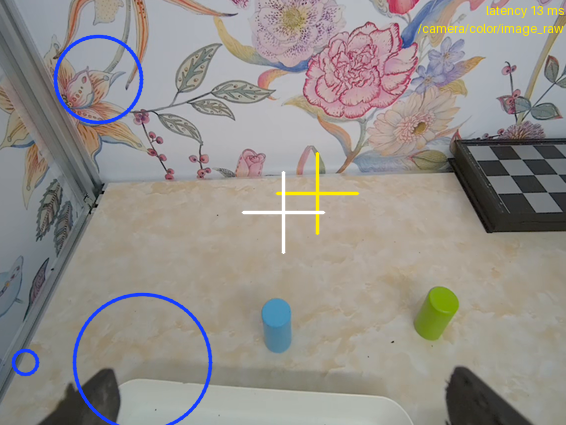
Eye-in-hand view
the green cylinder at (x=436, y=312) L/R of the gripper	Right
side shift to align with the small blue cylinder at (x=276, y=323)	Left: 0.3 inches
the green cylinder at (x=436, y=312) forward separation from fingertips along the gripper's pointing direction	7.4 inches
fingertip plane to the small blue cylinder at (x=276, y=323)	7.0 inches
